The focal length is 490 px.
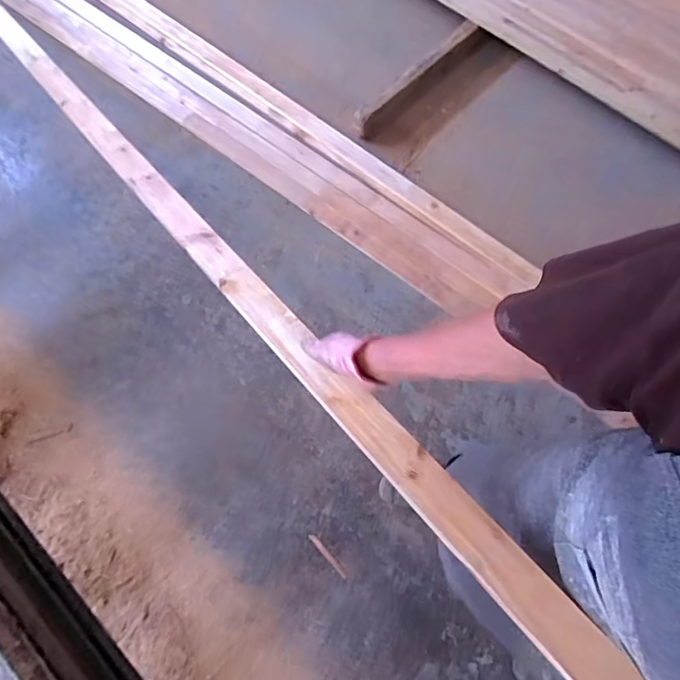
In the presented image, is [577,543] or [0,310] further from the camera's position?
[0,310]

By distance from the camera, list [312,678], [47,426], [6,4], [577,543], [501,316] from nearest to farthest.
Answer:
[501,316]
[577,543]
[312,678]
[47,426]
[6,4]

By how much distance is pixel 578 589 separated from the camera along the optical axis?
0.541 m

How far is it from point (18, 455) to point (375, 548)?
1.001 meters

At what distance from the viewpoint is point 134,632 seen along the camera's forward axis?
3.908 feet

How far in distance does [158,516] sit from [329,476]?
0.460 meters

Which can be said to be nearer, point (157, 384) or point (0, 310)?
point (157, 384)

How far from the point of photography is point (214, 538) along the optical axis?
1.278m

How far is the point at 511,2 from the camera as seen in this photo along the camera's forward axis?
1629mm

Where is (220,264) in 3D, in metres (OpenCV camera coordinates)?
(-0.206, -0.130, 0.849)

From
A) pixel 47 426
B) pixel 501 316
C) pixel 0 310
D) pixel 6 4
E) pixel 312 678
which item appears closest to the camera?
pixel 501 316

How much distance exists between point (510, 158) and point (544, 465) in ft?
5.074

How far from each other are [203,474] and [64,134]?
4.349 ft

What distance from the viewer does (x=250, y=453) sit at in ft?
4.375

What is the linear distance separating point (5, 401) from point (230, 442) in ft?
2.231

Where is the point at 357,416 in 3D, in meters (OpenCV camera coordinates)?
(0.024, 0.105, 0.674)

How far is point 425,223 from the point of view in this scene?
1.562 m

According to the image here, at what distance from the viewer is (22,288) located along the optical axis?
156.2cm

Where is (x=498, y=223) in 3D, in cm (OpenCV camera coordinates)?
(61.4, -45.3, 190.5)

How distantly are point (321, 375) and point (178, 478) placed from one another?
80.0 centimetres

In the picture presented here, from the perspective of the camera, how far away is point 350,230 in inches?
61.50

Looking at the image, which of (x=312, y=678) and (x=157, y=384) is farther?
(x=157, y=384)

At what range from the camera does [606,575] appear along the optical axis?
44.6cm
